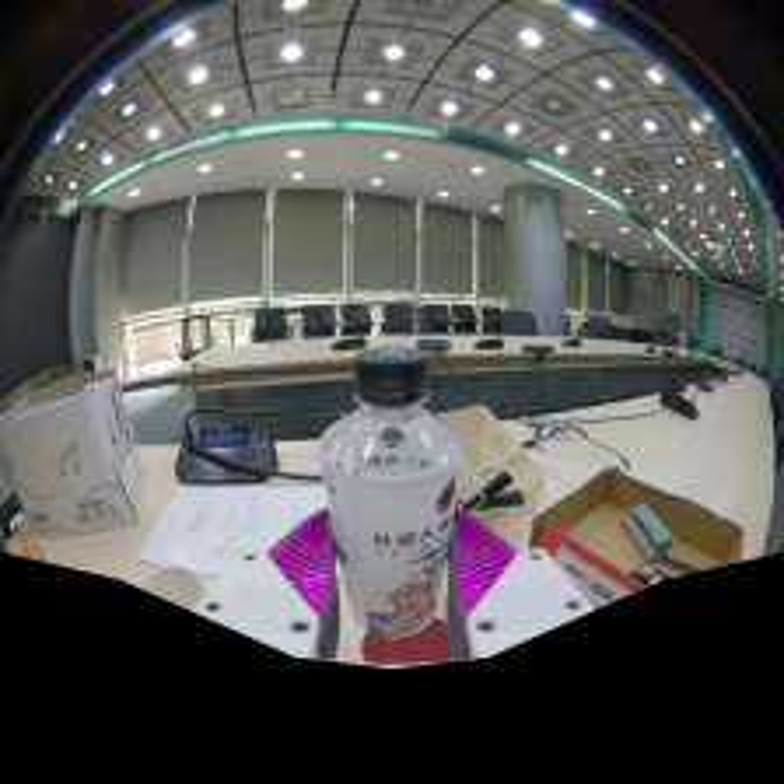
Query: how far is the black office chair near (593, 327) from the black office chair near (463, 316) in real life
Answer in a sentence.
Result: The 3D distance between the black office chair near (463, 316) and the black office chair near (593, 327) comes to 293.1 cm.
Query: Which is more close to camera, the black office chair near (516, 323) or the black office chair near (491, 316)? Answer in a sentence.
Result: Of the black office chair near (516, 323) and the black office chair near (491, 316), the lower depth value goes to the black office chair near (516, 323).
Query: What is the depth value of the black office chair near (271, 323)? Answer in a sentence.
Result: The estimated depth of the black office chair near (271, 323) from the camera is 419.1 cm.
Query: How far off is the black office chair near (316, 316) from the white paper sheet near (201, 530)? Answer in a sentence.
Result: In the real scene, the white paper sheet near (201, 530) and the black office chair near (316, 316) are separated by 455.4 cm, point to point.
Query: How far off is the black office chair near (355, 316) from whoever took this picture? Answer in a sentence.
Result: The range from the camera to the black office chair near (355, 316) is 496.5 cm.
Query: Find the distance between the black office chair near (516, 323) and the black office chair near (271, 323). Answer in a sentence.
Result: Taking depth into account, the black office chair near (516, 323) and the black office chair near (271, 323) are 336.9 cm apart.
